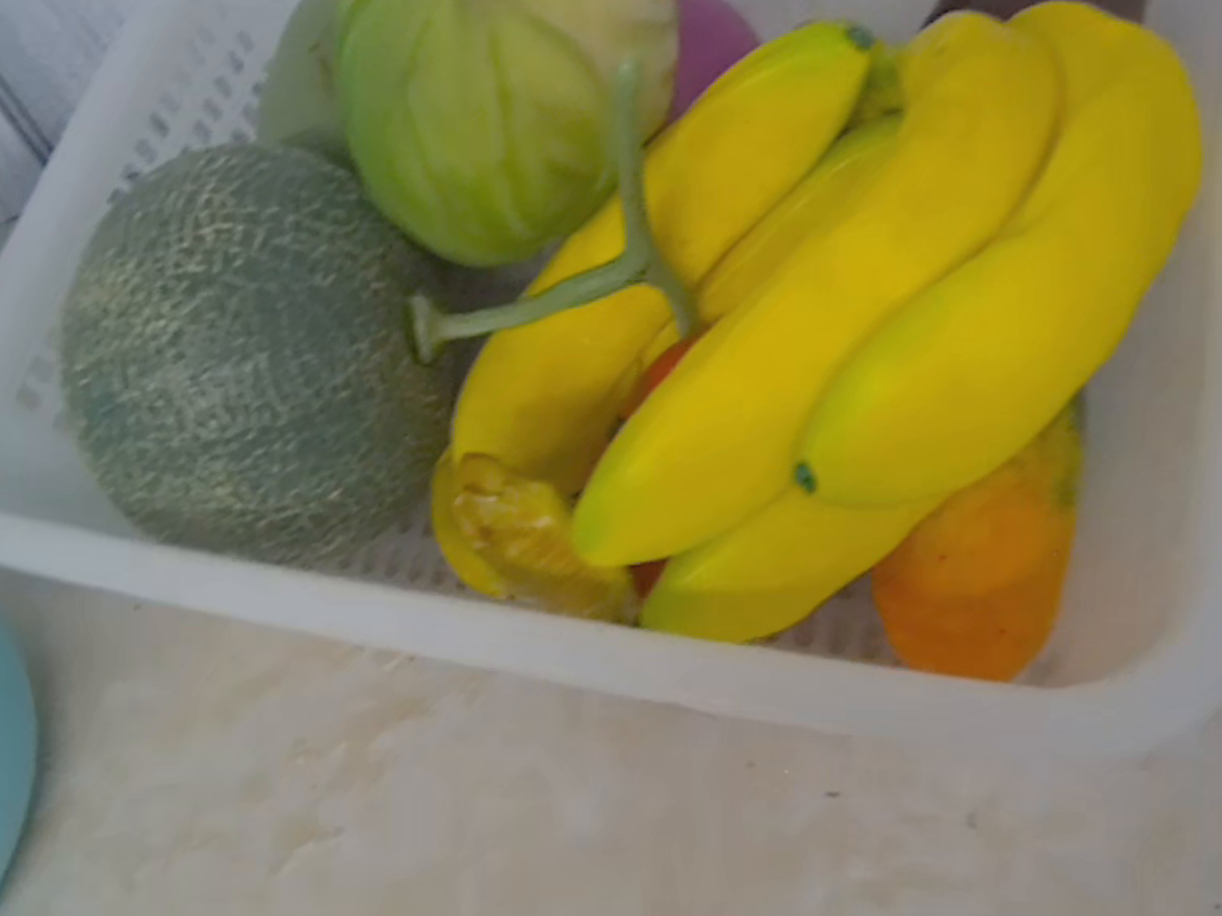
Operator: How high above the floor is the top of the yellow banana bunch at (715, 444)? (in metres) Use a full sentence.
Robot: Measured up from the floor, the highest point of the yellow banana bunch at (715, 444) is at 0.125 m.
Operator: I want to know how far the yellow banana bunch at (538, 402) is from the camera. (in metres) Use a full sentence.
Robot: The range from the camera to the yellow banana bunch at (538, 402) is 0.295 m.
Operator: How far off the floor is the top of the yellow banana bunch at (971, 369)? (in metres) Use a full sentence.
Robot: The top of the yellow banana bunch at (971, 369) is 0.122 m above the floor.
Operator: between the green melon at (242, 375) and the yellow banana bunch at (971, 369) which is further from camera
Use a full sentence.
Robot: Of the green melon at (242, 375) and the yellow banana bunch at (971, 369), the more distant from the viewpoint is the green melon.
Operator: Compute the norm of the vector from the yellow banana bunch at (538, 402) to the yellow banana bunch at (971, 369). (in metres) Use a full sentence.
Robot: The yellow banana bunch at (538, 402) and the yellow banana bunch at (971, 369) are 0.122 m apart.
